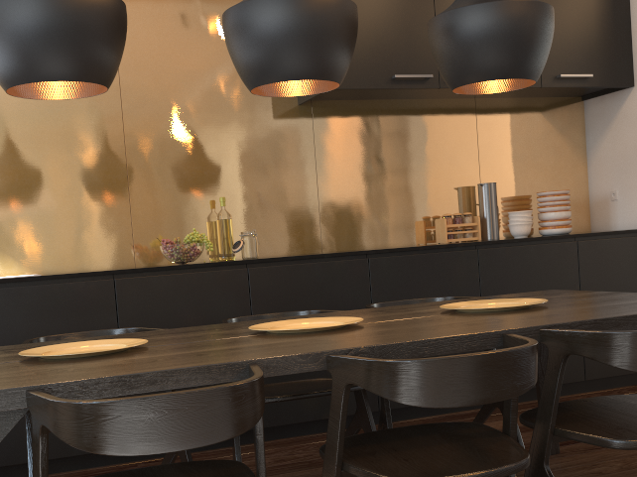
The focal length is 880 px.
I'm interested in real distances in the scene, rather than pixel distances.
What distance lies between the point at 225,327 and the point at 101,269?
188 centimetres

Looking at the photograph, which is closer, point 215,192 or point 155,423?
point 155,423

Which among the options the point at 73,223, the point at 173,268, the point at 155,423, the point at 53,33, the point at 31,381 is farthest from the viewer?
the point at 73,223

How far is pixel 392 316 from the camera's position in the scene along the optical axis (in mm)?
2888

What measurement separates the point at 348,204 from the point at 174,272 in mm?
1404

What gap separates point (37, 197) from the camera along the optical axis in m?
4.52

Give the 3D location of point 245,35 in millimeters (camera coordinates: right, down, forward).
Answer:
(-209, -580, 2554)

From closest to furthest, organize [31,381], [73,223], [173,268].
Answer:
[31,381] → [173,268] → [73,223]

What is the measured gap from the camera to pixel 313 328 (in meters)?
2.53

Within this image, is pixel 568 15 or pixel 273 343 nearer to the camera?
pixel 273 343

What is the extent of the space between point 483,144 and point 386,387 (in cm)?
375

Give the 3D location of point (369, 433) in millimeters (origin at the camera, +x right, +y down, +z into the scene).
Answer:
(139, 530, 2351)

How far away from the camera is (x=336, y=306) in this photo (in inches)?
170

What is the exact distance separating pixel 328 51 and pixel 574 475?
1.84 metres

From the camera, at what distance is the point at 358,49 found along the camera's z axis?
466 centimetres

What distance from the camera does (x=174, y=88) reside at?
189 inches

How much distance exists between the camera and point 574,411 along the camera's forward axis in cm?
248

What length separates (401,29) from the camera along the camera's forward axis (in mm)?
4754

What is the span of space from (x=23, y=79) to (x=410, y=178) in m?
3.24

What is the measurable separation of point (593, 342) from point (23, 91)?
1.71 meters

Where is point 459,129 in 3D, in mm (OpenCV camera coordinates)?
(861, -661, 5404)

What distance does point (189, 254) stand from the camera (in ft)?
13.9
